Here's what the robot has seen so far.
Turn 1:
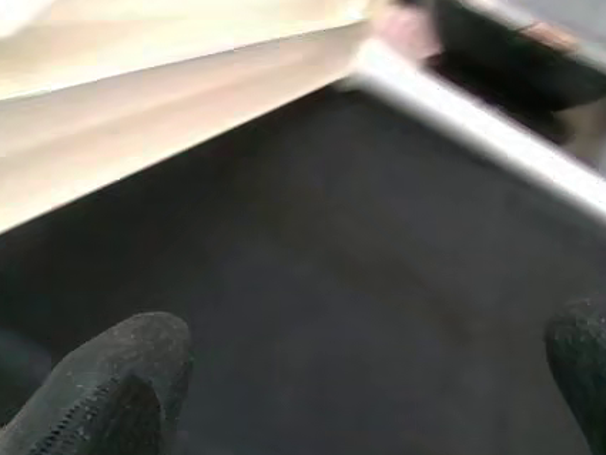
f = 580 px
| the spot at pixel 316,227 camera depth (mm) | 417 |
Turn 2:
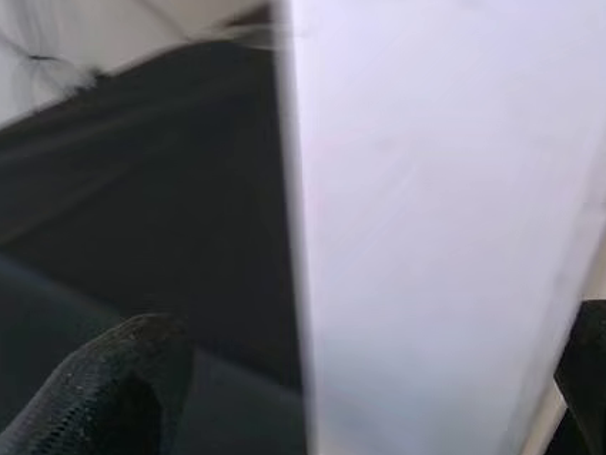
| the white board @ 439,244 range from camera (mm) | 72 |
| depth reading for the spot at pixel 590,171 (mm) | 63 |
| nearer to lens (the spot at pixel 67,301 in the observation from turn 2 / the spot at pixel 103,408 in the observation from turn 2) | spot at pixel 103,408 in the observation from turn 2 |
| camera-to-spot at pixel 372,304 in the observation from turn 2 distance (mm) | 82 |
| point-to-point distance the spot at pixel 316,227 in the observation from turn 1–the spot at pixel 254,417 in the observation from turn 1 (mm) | 182 |
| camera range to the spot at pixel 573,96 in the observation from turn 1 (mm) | 942 |
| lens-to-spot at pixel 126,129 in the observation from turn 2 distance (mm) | 509 |
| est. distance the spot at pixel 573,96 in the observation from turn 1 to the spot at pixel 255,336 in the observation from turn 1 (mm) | 834 |
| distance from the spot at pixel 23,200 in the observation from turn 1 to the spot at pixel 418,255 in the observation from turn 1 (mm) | 279 |
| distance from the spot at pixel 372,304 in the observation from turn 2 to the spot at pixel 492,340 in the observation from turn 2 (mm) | 17 |
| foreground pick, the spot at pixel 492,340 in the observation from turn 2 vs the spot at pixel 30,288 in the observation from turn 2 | spot at pixel 492,340 in the observation from turn 2 |
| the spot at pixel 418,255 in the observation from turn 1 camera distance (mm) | 441 |
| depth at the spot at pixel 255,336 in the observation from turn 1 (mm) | 303 |
